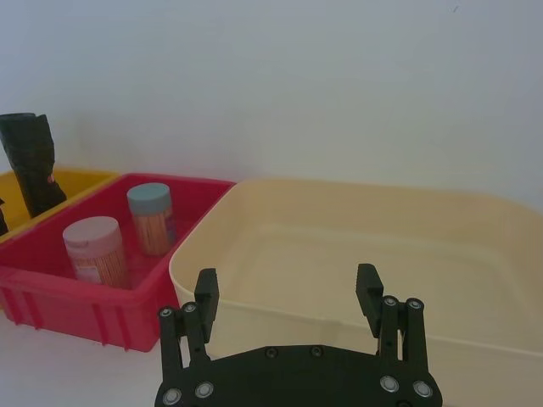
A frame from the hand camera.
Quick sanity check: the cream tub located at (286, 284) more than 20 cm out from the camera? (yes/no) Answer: Yes
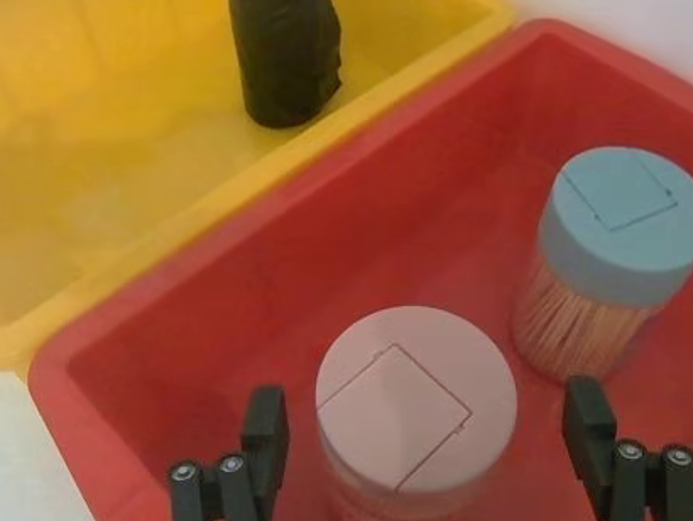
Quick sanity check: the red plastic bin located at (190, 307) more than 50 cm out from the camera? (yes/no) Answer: No
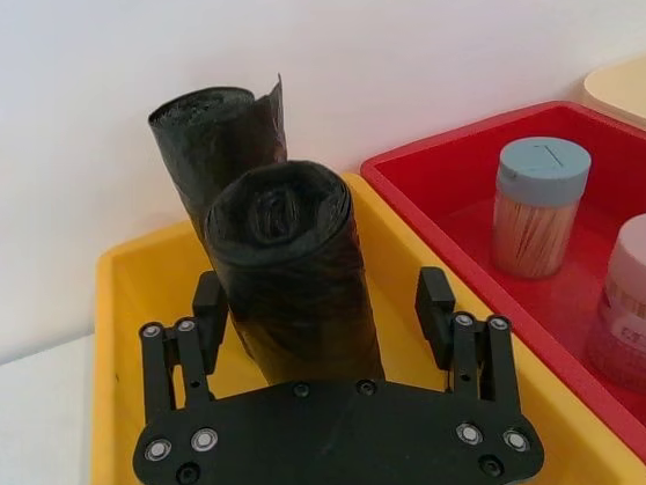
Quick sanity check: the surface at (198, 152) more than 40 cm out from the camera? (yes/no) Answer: No
